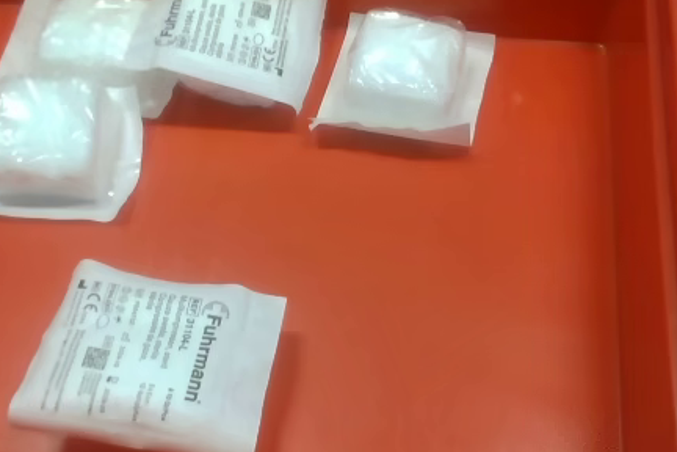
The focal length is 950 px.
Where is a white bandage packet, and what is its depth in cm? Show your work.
Pixel: (409, 76)
Opposite edges: (335, 65), (484, 92)
Span in pixels = sqrt((484 - 335)^2 + (92 - 65)^2) = 151 px
Actual span: about 7.0 cm
Depth = focal length * actual span / span in pixels = 950 * 7.0 / 151 = 44.0 cm
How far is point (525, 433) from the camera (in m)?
0.358
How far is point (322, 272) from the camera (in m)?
0.399
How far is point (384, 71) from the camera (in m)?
0.422
